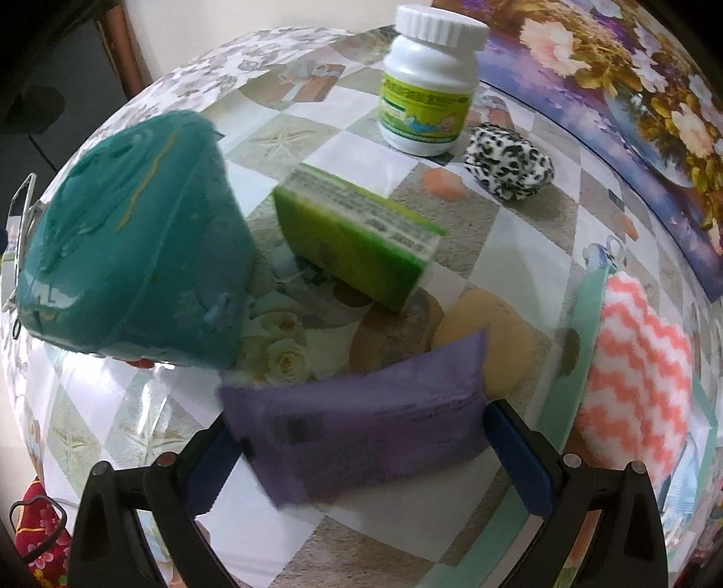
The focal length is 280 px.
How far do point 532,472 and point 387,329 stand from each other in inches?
3.41

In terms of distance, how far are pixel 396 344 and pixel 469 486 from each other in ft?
0.257

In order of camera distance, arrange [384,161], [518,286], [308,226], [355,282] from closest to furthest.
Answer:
[308,226], [355,282], [518,286], [384,161]

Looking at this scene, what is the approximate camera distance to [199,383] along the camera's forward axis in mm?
114

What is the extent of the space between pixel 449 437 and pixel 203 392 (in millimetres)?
112

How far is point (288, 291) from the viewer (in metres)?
0.130

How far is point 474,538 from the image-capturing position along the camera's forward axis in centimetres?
9.8

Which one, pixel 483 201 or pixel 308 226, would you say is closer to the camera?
pixel 308 226

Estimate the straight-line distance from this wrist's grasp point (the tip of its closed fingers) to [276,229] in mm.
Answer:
99

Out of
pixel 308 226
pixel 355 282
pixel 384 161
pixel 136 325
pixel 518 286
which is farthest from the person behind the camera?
pixel 384 161

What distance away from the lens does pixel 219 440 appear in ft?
0.251

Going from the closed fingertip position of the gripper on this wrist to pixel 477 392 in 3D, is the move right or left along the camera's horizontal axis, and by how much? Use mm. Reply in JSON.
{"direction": "right", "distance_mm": 40}

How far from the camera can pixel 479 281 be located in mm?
138

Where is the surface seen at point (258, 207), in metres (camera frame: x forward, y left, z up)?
(0.145, 0.063, 0.065)

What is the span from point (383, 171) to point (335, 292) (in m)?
0.088

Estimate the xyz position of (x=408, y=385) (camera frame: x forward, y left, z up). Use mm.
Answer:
(96, -15, -24)

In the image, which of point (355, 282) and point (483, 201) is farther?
point (483, 201)

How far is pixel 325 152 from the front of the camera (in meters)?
0.160

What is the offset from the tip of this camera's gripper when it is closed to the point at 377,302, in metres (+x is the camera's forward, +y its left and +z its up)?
(0.002, -0.004, 0.044)

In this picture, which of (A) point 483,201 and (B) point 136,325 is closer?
(B) point 136,325

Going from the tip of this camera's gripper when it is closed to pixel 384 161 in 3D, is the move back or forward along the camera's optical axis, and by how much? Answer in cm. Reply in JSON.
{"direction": "forward", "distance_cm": 3.1}

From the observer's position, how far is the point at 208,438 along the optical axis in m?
0.074

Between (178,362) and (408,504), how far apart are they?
0.364ft

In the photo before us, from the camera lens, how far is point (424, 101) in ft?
0.389

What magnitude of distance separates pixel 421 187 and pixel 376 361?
108mm

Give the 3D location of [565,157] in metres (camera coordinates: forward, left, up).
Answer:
(0.185, -0.196, 0.159)

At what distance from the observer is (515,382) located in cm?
11.3
